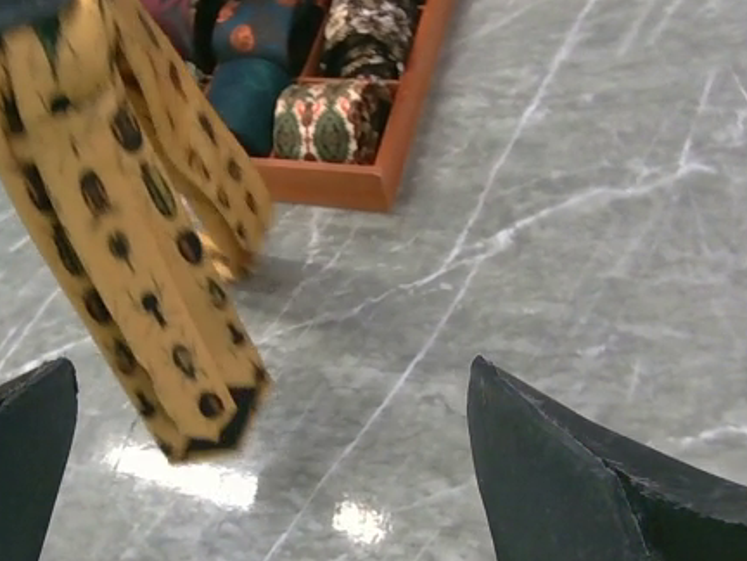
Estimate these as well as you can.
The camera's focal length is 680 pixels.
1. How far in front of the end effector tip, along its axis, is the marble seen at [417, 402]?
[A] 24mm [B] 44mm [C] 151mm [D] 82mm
C
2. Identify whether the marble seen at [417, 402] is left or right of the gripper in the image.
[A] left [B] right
B
